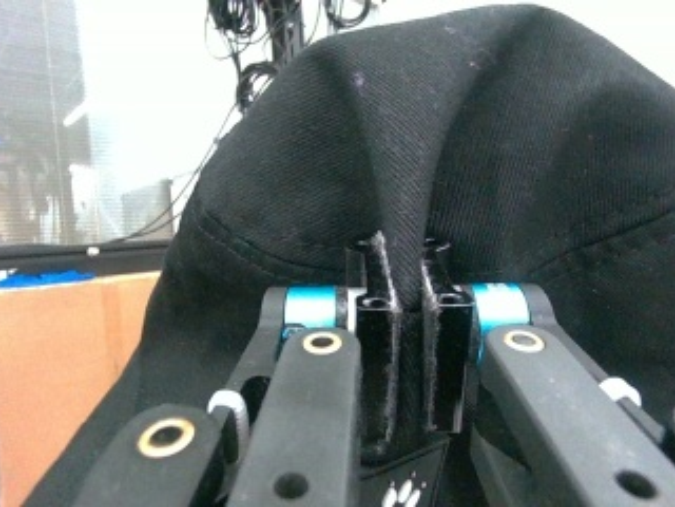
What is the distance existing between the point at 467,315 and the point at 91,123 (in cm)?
310.9

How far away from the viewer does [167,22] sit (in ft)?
9.84

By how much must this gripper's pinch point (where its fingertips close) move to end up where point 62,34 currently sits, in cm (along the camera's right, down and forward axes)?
(-158.3, -125.6, 251.7)

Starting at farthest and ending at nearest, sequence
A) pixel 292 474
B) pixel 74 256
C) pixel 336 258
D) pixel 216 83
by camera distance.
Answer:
pixel 216 83 > pixel 74 256 > pixel 336 258 > pixel 292 474

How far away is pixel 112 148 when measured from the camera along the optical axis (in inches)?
109.49

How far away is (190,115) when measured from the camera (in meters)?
3.08

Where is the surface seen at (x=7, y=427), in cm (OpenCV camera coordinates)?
(-109.5, 57.8, 153.1)

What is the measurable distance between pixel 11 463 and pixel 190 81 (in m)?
2.42

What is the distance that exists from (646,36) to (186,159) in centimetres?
255.0

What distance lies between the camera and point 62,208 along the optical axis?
2.60 meters

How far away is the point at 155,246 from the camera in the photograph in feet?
3.88

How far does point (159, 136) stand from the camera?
9.669 feet

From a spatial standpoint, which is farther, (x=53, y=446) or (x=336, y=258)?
(x=53, y=446)

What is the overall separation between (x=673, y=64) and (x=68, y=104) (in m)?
2.90

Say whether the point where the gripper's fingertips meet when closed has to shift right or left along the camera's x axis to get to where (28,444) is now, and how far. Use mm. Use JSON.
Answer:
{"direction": "left", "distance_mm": 1060}

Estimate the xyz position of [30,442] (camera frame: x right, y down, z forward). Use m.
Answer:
(-1.045, 0.644, 1.570)

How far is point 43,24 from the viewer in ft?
8.44

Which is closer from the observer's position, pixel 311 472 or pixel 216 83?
pixel 311 472

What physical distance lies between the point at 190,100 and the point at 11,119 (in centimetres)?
102.8

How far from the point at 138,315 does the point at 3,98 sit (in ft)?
5.25

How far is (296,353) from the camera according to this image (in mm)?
70

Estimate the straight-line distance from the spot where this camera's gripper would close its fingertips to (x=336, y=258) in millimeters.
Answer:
13

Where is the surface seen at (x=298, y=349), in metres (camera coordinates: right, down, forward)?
(-0.006, 0.015, 0.071)

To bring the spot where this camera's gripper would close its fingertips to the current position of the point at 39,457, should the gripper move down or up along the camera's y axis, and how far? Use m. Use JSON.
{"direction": "down", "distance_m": 0.694}

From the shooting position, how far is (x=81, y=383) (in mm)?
1661

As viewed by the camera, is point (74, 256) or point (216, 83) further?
point (216, 83)

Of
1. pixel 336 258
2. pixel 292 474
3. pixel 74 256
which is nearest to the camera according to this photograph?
pixel 292 474
